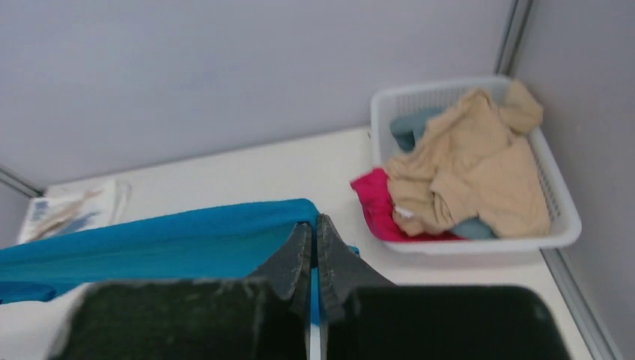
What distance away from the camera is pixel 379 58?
2.078ft

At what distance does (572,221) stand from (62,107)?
92.6 centimetres

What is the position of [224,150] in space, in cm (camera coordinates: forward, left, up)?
(81.1, 22.8, 7.3)

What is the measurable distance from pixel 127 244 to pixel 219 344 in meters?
0.17

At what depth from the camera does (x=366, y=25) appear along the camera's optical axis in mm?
577

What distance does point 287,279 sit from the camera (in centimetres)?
7.7

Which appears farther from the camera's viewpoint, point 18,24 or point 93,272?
point 18,24

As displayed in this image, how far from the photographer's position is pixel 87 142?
763 mm

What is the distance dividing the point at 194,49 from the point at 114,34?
13.0 centimetres

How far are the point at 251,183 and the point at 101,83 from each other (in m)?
0.35

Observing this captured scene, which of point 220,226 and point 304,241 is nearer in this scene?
point 304,241

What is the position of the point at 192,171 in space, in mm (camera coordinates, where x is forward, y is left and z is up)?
(780, 297, 20)

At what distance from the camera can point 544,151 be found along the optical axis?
0.48 m

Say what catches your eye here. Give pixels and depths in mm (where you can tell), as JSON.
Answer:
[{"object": "cloth", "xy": [150, 243], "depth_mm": 166}, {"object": "white mesh basket", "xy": [557, 217]}]

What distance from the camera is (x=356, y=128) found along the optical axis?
745mm

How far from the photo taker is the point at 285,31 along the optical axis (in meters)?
0.57

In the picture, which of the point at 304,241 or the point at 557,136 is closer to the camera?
the point at 304,241

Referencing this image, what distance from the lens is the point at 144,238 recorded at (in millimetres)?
166
